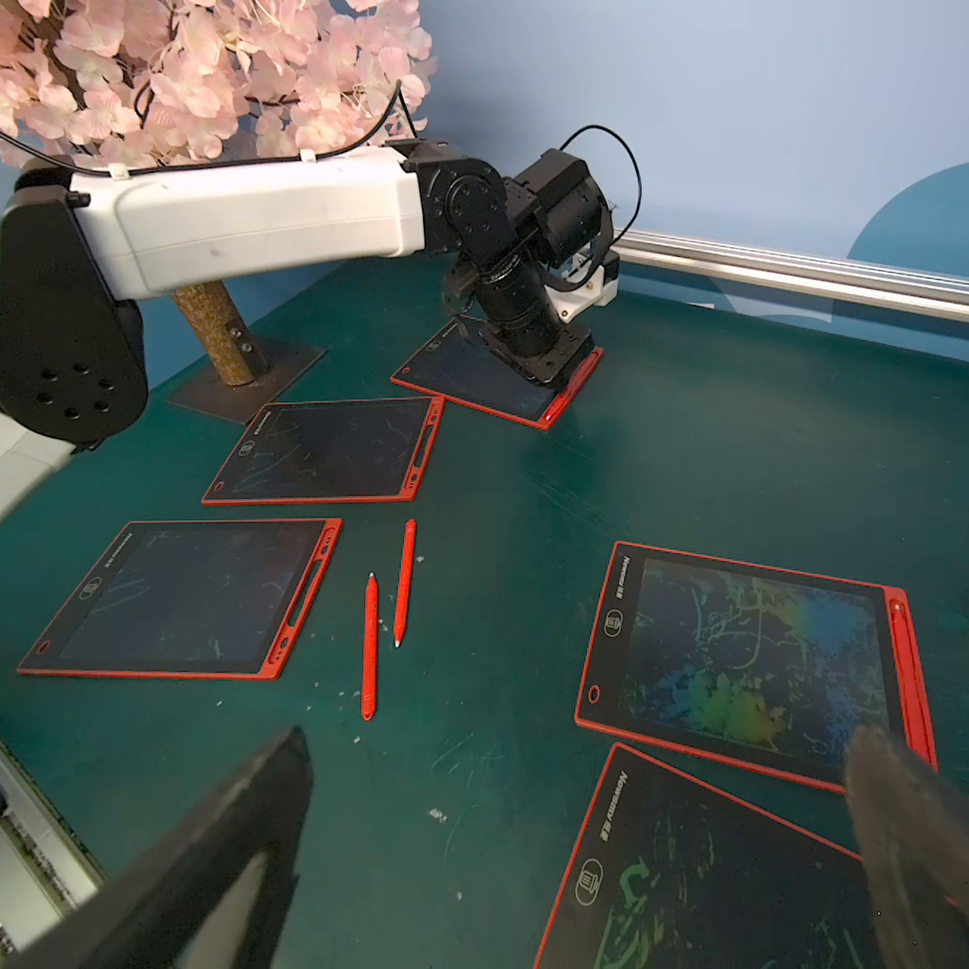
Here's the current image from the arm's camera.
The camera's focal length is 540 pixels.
* **the red stylus @ (x=400, y=623) left-right relation to gripper:** Left.
* **distance camera to the tablet @ (x=744, y=660):** 40 cm.
* **L/R of the tablet @ (x=744, y=660) w.r.t. gripper:** Right.
